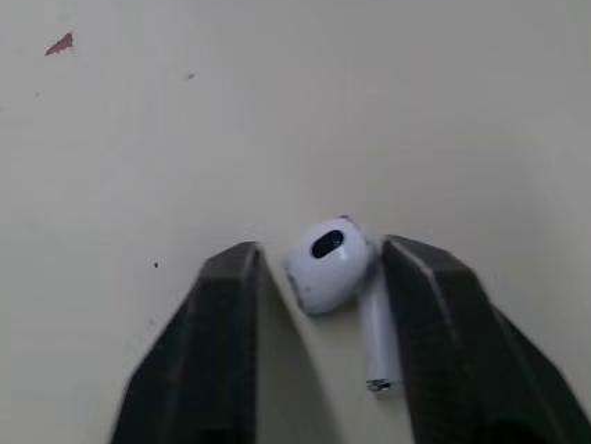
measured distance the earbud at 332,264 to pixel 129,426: 45mm
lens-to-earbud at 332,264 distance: 96mm
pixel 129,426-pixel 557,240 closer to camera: pixel 129,426
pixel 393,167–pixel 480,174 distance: 17mm
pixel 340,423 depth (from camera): 95mm
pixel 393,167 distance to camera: 107mm
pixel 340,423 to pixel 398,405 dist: 11mm
